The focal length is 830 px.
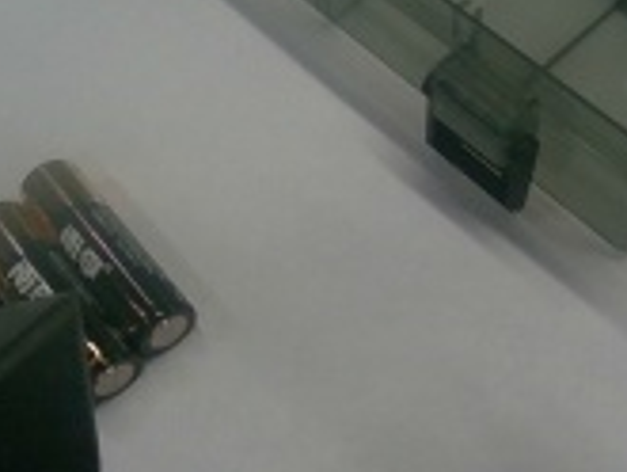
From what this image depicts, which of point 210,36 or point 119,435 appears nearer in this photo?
point 119,435

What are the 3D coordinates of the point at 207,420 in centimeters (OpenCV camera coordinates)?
(-2.1, 3.8, 17.2)

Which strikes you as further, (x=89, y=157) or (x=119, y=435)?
(x=89, y=157)

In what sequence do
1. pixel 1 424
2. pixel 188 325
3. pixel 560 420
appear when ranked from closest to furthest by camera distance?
pixel 1 424 → pixel 560 420 → pixel 188 325

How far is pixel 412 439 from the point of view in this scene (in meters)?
0.163

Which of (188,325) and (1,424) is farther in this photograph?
(188,325)

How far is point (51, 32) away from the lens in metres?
0.227

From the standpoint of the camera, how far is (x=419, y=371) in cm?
16.9

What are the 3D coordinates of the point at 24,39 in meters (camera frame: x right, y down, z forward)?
(-0.073, -0.050, 0.227)

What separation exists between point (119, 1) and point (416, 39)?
9.2cm

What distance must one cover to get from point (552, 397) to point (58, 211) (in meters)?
0.112

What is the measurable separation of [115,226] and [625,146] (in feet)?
0.351

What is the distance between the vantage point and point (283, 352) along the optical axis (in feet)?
0.578

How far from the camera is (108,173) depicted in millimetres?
204

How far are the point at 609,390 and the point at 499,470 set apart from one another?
2.8 centimetres

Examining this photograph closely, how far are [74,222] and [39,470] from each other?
0.108m

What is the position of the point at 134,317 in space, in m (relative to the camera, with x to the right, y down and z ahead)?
(-0.036, 0.017, 0.174)

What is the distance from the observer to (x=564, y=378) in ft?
0.536

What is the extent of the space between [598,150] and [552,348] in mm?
43

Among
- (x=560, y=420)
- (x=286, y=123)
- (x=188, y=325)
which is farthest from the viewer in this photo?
(x=286, y=123)

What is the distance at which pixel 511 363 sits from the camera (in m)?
0.167

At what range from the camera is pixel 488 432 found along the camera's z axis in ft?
0.529

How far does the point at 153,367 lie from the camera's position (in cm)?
18.0
